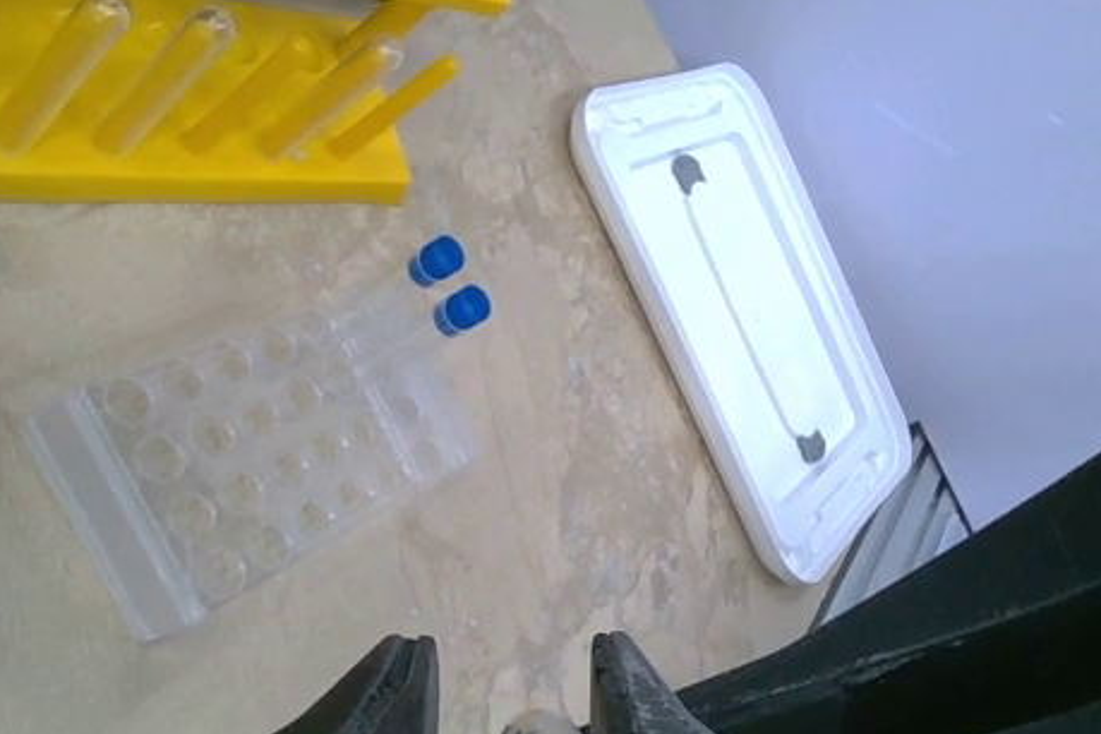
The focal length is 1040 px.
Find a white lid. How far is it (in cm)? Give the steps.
Pixel: (687, 166)
Endpoints: (648, 82), (856, 533)
Span in pixels = √((856 − 648)² + (533 − 82)²) = 497 px
Real span ≈ 29.8 cm
Distance = focal length × real span / span in pixels = 1040 × 29.8 / 497 = 62.4 cm
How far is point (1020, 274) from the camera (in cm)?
66.6
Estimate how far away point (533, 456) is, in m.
0.46
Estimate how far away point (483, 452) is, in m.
0.44
